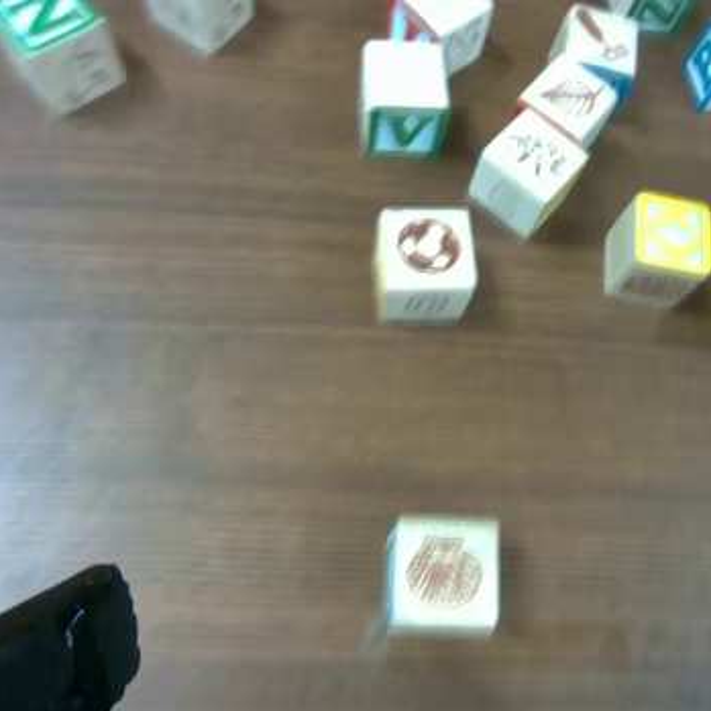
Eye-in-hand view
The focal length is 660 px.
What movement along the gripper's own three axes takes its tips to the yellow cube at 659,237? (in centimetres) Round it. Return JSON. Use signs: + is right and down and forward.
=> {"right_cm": 7, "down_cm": -1, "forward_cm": 16}
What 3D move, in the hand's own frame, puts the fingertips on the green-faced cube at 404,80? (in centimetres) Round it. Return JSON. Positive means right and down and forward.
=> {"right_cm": -2, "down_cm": -6, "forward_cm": 19}
